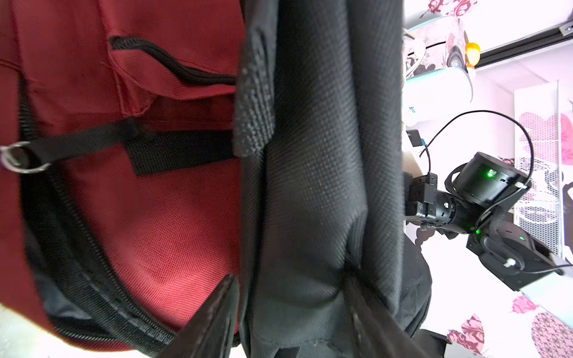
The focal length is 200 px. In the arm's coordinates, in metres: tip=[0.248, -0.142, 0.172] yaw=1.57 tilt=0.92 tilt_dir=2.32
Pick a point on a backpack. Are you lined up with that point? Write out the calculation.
Backpack: at (136, 204)
Spot straight below the gripper: (288, 286)
Error right in the image ≈ -0.051 m
Error up in the image ≈ 0.036 m
Image right, in the arm's axes = (cos(yaw), sin(yaw)) = (cos(1.57), sin(1.57)) = (0.001, 1.000)
Image up, in the arm's axes = (-sin(yaw), cos(yaw)) = (-1.000, 0.001)
Move = error right × image right + error up × image up = -0.051 × (0.001, 1.000) + 0.036 × (-1.000, 0.001) = (-0.036, -0.051) m
Goal = tip + move = (0.248, -0.142) + (-0.036, -0.051) = (0.212, -0.193) m
Distance to move = √((-0.036)² + (-0.051)²) = 0.062 m
Lined up (within 0.02 m)? 0.062 ≥ 0.02, so no
